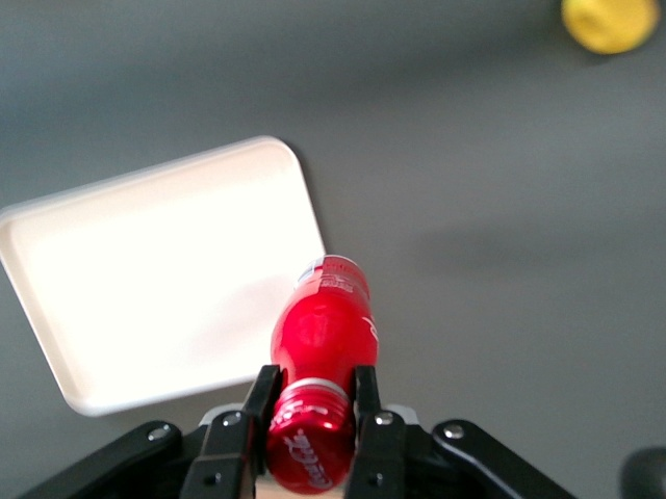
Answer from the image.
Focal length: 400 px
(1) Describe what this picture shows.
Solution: A black robotic gripper holds a red bottle by its cap end over a grey surface, with a white rectangular tray beside it and a yellow object near the top right corner.
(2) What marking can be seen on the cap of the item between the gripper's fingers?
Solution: It has pale, script-style lettering on it.
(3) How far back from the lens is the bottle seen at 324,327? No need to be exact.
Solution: 0.15 m
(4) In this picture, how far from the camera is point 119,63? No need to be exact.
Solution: 0.43 m
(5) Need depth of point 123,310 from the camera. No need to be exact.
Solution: 0.48 m
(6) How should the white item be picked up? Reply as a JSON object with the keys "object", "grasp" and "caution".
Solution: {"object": "white rectangular tray", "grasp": "pinch the raised rim along one edge", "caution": "keep it level and move the held item clear first"}
